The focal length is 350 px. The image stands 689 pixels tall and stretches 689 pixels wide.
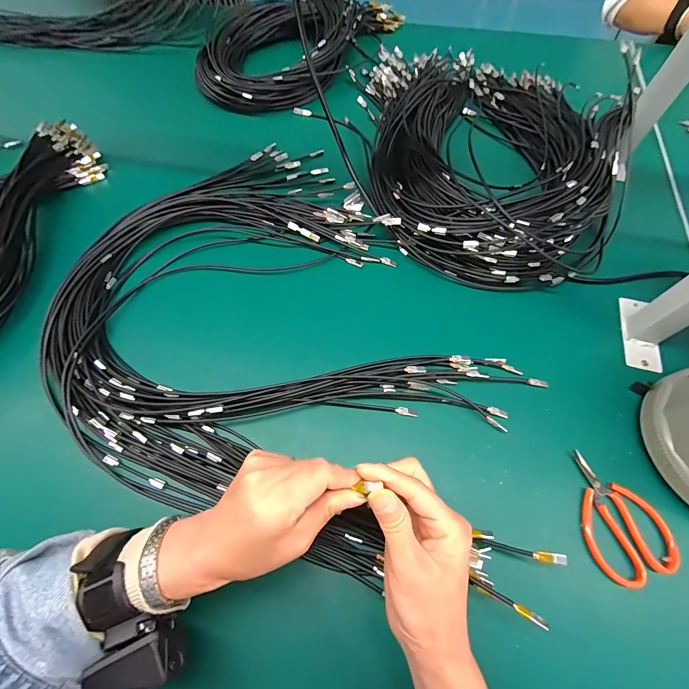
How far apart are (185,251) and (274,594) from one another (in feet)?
1.419

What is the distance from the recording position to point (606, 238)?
1.602 ft

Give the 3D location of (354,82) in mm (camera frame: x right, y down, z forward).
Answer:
(19, -510, 692)

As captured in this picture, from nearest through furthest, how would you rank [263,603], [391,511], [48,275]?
[391,511]
[263,603]
[48,275]

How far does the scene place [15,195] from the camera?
479 millimetres

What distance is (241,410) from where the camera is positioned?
1.231 ft

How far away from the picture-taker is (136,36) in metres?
0.767

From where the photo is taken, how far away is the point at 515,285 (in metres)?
0.459

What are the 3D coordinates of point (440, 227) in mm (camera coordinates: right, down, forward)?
(117, -143, 437)

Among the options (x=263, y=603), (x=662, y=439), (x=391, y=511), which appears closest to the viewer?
(x=391, y=511)

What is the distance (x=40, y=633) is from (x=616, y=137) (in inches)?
33.28

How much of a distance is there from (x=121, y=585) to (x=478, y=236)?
1.595 feet

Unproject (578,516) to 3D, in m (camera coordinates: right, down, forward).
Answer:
(0.226, 0.166, 0.347)

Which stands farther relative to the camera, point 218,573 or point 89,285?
point 89,285

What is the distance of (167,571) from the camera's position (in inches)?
9.24

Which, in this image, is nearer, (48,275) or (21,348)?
(21,348)

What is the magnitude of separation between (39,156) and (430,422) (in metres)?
0.681

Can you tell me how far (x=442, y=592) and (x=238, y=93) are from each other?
2.543 feet

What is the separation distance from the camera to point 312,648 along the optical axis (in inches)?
11.80

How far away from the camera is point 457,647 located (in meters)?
0.219

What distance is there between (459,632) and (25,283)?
1.969ft

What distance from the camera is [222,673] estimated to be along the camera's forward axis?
11.49 inches

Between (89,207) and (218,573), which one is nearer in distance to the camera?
(218,573)
